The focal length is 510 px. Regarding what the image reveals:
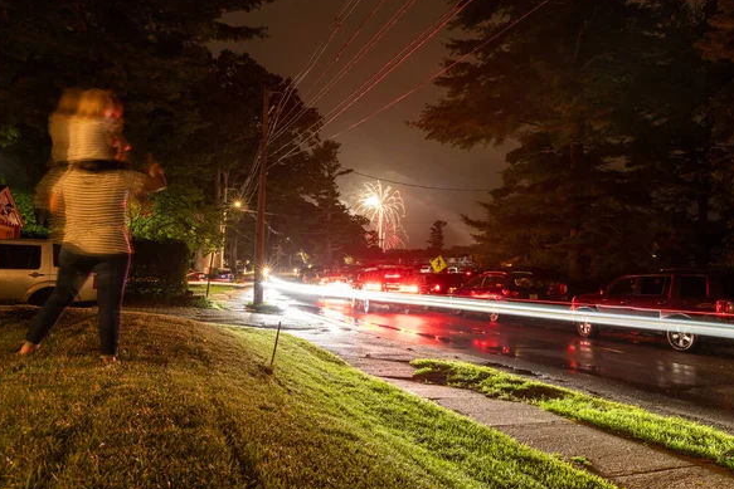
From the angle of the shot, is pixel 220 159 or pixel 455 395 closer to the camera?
pixel 455 395

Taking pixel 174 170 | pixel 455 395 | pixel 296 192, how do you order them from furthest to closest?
pixel 296 192
pixel 174 170
pixel 455 395

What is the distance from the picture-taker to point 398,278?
27154mm

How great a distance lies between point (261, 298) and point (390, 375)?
12.8 m

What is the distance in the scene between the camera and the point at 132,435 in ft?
9.29

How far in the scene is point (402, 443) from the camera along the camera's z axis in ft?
14.8

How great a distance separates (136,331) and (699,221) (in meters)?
24.7

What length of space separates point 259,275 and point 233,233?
2368 inches

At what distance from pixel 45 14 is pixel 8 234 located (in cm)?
1457

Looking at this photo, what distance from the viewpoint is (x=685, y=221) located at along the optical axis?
22681mm

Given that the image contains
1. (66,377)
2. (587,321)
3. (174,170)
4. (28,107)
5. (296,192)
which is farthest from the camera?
(296,192)

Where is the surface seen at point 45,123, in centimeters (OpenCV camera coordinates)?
(-648, -244, 1033)

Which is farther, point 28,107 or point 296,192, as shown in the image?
point 296,192

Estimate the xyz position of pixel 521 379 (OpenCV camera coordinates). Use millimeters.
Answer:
(2591, 2255, 8621)

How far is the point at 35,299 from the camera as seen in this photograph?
40.7 feet

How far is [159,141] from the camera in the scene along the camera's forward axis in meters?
17.6

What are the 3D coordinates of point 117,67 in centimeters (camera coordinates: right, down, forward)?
(-501, -357, 1029)

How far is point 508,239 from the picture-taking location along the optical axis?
92.5 ft

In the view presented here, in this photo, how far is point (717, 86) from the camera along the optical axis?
21.0 metres

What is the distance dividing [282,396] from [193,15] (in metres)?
9.69

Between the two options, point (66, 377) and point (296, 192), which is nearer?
point (66, 377)

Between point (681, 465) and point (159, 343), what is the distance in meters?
5.14

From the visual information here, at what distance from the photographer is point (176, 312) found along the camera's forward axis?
15.2 meters
